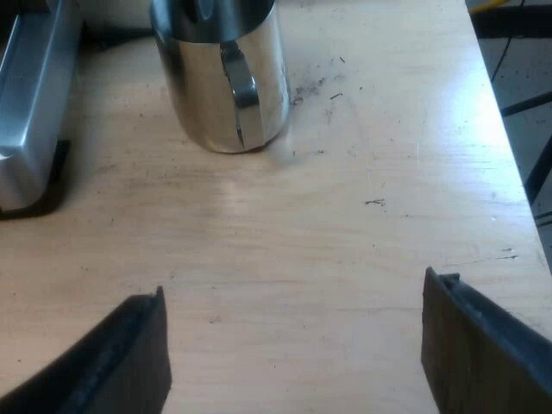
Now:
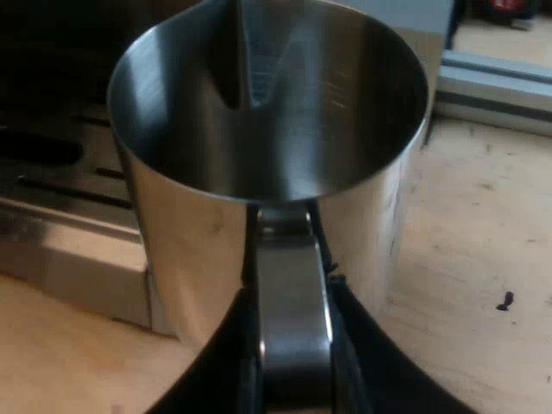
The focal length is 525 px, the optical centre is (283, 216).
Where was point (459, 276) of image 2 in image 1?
hidden
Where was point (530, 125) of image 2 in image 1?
out of view
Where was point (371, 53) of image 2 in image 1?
out of view
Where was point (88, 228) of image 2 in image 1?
out of view
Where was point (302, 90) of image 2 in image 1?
out of view
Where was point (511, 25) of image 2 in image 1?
out of view
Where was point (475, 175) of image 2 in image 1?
hidden
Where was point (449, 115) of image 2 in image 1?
out of view
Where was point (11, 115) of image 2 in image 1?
out of view
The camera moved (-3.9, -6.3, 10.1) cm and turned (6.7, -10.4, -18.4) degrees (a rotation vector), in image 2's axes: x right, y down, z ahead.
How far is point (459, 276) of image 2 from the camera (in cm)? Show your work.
Match in image 1: hidden, so can't triangulate
Depth ~ 28.4 cm
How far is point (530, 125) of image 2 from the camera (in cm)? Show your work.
Match in image 1: out of view, so can't triangulate
Depth ~ 34.2 cm
